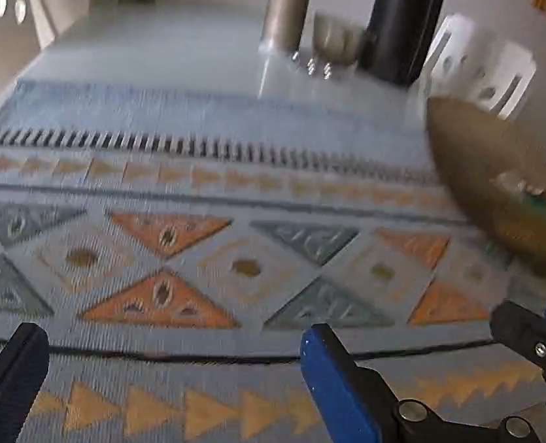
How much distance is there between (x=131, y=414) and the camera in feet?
0.51

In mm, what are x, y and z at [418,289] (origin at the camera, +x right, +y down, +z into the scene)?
(106, 47, 272)

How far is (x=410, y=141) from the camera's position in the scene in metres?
0.48

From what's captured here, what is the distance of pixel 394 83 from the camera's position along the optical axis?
0.67 m

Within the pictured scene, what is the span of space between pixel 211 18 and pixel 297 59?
290mm

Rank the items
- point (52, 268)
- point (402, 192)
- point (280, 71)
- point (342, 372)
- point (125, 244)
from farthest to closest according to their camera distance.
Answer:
point (280, 71), point (402, 192), point (125, 244), point (52, 268), point (342, 372)

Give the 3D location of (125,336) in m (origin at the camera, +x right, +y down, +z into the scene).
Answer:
(-0.071, 0.058, 0.184)

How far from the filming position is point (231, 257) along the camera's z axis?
24.7 centimetres

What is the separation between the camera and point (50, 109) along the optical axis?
1.092 feet

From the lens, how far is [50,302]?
18.3 centimetres

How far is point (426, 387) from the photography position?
20.8 centimetres

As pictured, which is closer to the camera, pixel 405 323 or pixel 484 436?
pixel 484 436

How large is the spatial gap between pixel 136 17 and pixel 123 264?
0.66 metres

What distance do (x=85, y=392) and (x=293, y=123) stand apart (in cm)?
34.1

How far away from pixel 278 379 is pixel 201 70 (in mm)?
421

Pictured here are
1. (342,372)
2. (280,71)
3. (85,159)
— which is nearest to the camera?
(342,372)

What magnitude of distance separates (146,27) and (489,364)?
0.69 metres

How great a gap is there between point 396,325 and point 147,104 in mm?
308

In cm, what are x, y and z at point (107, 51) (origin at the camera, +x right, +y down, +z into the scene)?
(-22.2, -24.4, 49.6)

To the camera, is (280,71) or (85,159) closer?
(85,159)

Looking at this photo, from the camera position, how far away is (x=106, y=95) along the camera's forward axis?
0.38 meters

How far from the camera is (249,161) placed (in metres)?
0.34

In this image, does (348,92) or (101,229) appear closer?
(101,229)
